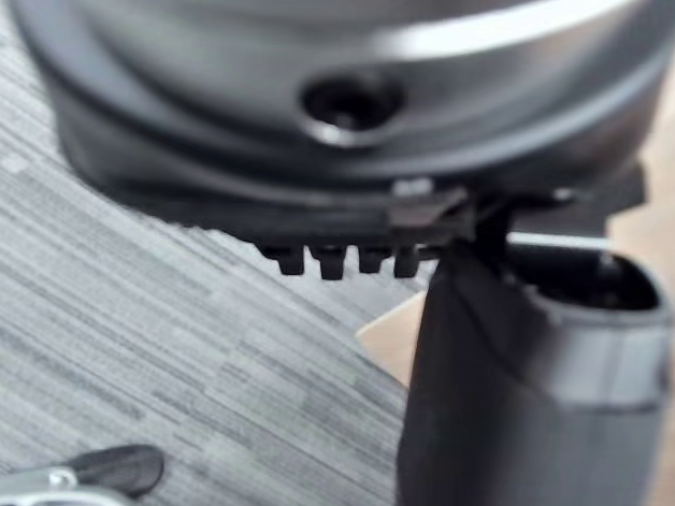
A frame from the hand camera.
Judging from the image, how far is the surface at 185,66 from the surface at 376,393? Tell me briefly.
Straight line: 27.1 inches.
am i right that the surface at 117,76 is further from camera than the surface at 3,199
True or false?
false
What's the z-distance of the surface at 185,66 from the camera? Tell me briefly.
Maybe 1.8 inches.
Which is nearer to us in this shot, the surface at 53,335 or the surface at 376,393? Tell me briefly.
The surface at 53,335, it seems.
